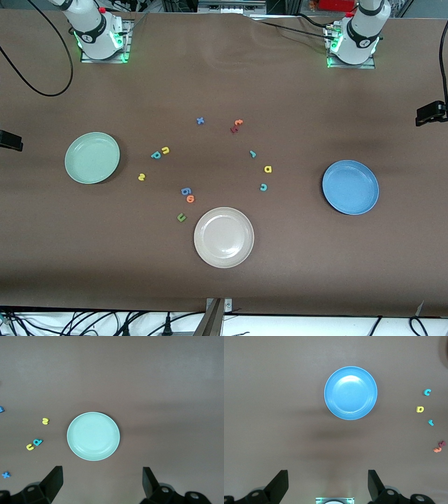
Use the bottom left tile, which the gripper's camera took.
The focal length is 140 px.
What's the range from the camera to the green plate at column 93, row 436? Use cm. Answer: 53.2 centimetres.
can u tell if the green plate at column 93, row 436 is left or right of gripper Answer: Left.
